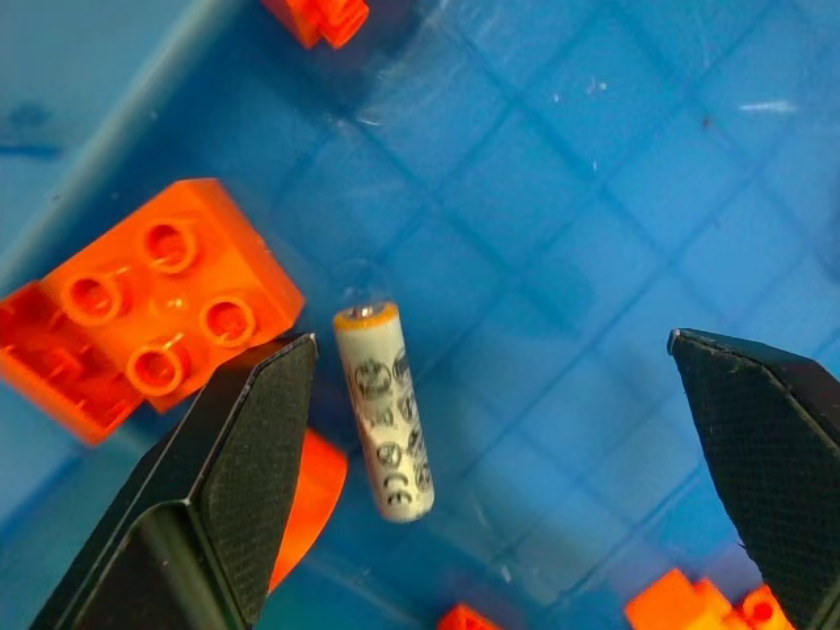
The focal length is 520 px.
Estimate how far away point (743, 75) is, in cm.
11.4
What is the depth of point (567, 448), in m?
0.14
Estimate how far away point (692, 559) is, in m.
0.15
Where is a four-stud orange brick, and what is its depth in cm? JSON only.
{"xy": [158, 309], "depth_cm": 8.9}
